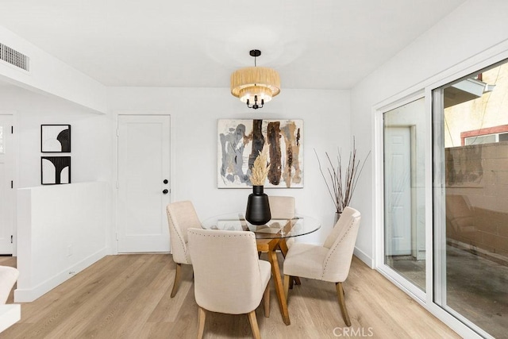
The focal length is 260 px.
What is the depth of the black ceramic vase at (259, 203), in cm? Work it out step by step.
Endpoints: (258, 185), (258, 225)
Actual span ~ 38.9 cm
Apparent span = 225 - 185 = 40 px
Depth = focal length * actual span / apparent span = 260 * 38.9 / 40 = 252.8 cm
